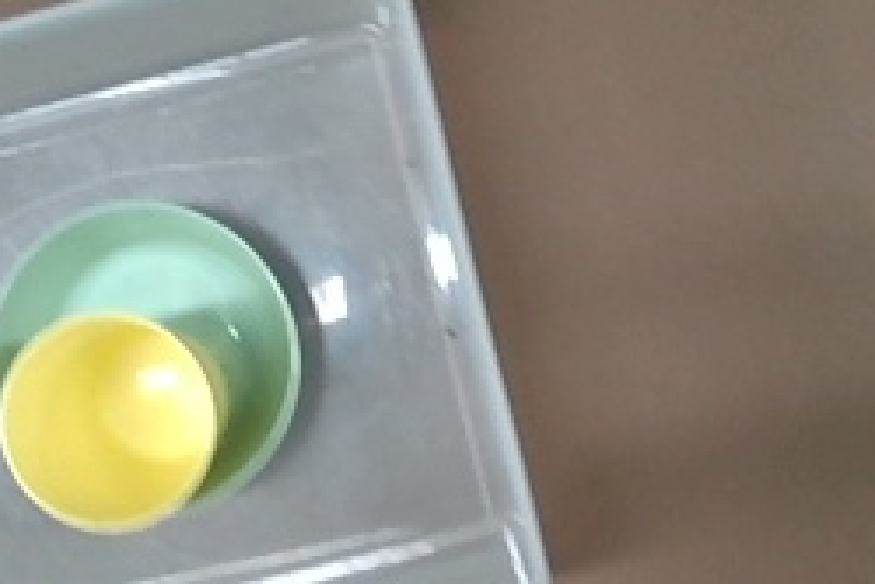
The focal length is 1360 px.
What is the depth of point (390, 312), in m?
0.558
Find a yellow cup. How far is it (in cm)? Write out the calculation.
Location: (106, 414)
Endpoints: (31, 342), (187, 498)
Span in the image = √((187 - 31)² + (498 - 342)²) = 221 px
Real span ≈ 8.4 cm
Depth = focal length × real span / span in the image = 1360 × 8.4 / 221 = 51.7 cm
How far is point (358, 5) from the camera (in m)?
0.523
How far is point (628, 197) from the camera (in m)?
0.552
